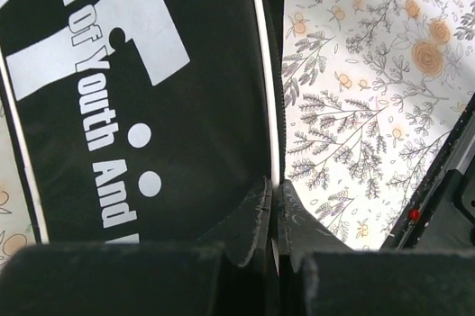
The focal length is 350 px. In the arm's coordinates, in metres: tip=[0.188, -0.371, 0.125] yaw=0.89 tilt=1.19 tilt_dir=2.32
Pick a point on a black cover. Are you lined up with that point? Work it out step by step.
Black cover: at (203, 112)
Where the gripper would land if lowered straight down: (219, 212)
Gap right in the image ≈ -0.030 m
Gap up in the image ≈ 0.037 m
Image right, in the arm's axes = (cos(yaw), sin(yaw)) = (cos(0.89), sin(0.89)) = (0.629, 0.777)
Image up, in the arm's axes = (-sin(yaw), cos(yaw)) = (-0.777, 0.629)
Move = gap right · image right + gap up · image up = -0.030 · (0.629, 0.777) + 0.037 · (-0.777, 0.629) = (-0.048, 0.000) m
Goal = tip + move = (0.188, -0.371) + (-0.048, 0.000) = (0.140, -0.371) m
Length of the move = √((-0.048)² + 0.000²) = 0.048 m
Lined up (within 0.02 m)? 0.048 ≥ 0.02, so no
